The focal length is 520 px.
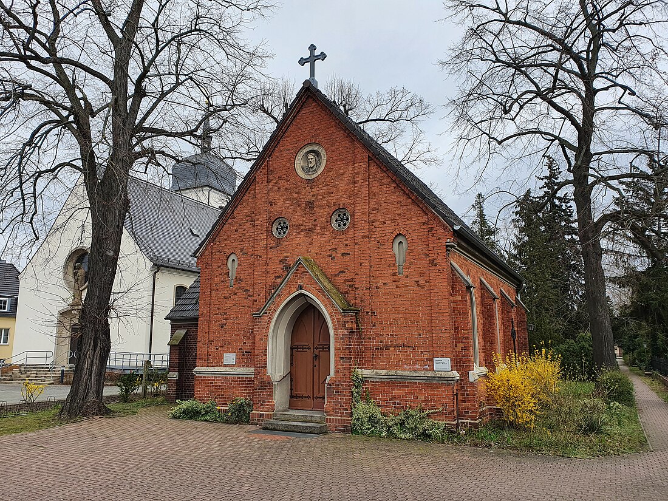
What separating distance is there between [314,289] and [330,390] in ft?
7.86

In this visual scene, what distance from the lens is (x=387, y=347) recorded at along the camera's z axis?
1192 centimetres

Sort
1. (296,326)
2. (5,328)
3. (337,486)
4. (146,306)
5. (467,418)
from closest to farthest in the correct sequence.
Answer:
(337,486), (467,418), (296,326), (146,306), (5,328)

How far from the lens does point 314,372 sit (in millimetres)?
13195

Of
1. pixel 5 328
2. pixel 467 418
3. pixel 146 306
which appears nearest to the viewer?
pixel 467 418

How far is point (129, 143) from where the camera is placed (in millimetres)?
14930

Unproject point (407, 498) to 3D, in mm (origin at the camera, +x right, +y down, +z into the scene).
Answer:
(977, 3287, 6840)

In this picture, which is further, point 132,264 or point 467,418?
point 132,264

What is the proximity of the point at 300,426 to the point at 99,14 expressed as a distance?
12131mm

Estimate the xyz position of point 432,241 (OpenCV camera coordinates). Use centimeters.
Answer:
(225, -21, 1180)

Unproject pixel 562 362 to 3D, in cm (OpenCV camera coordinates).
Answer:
(1180, 577, 2667)

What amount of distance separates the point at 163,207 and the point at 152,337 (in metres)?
9.46

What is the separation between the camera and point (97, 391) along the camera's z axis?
14023mm

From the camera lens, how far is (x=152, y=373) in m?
20.0

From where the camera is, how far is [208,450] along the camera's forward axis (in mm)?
9883

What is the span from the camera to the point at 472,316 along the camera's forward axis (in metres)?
12.4

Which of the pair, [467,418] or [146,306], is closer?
[467,418]

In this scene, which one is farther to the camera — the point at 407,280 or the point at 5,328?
the point at 5,328

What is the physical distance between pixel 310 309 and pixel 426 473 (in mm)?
6132

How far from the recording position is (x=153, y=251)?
3027cm

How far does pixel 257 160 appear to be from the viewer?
14781 millimetres

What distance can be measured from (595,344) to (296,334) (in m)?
11.0

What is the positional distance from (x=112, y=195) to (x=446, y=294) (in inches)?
387
